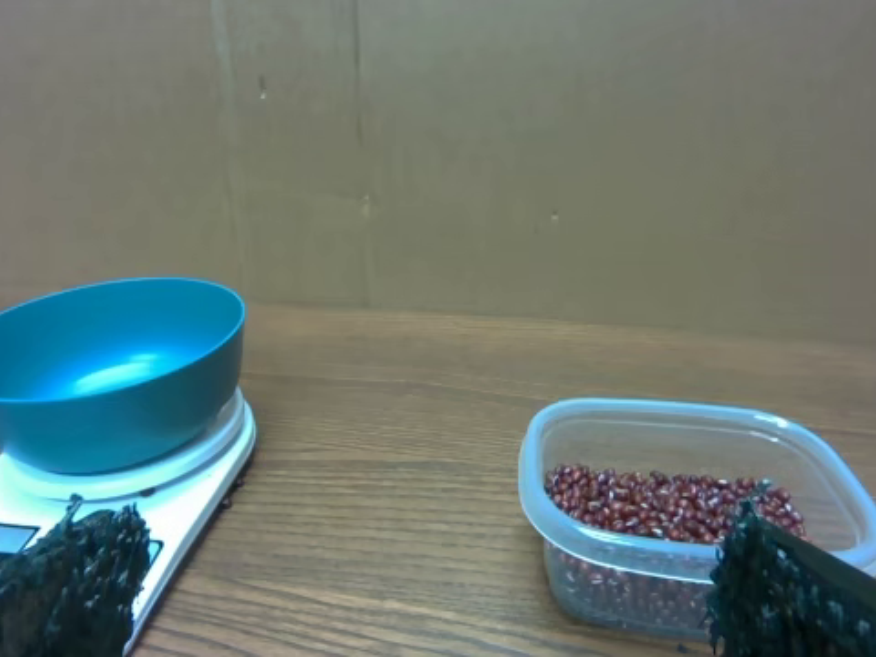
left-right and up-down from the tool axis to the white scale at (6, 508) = 24.6 cm left; 16.2 cm down
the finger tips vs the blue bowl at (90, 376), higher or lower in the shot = lower
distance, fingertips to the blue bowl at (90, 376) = 40.7 cm
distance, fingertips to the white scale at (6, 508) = 34.9 cm
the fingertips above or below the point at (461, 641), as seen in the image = above
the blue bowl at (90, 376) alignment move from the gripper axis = 24.8 cm left; 13.6 cm down
